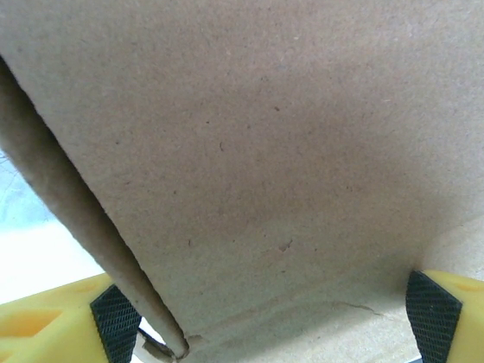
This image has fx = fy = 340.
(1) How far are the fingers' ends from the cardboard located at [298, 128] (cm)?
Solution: 5.0 centimeters
